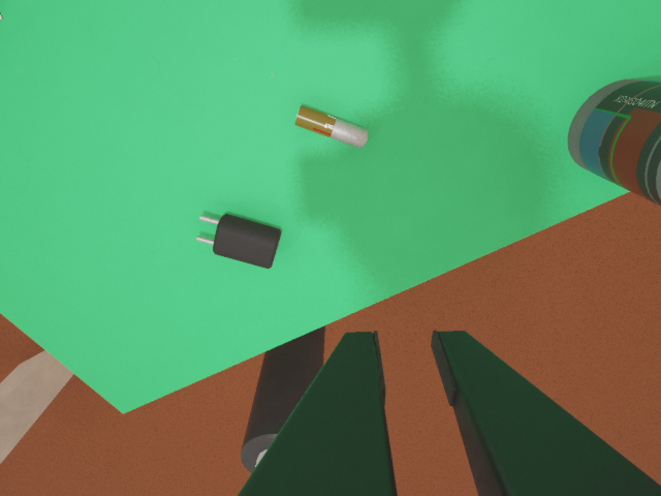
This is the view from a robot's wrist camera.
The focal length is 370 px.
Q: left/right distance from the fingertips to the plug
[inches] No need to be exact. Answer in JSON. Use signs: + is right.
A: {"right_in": -3}
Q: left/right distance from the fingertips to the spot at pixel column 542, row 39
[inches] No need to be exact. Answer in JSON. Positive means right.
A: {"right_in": 5}
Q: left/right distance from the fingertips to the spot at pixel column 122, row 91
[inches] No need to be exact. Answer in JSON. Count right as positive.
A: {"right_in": -7}
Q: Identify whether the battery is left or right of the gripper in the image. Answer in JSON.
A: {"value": "left"}
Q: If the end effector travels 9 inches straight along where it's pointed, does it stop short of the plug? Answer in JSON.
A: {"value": false}
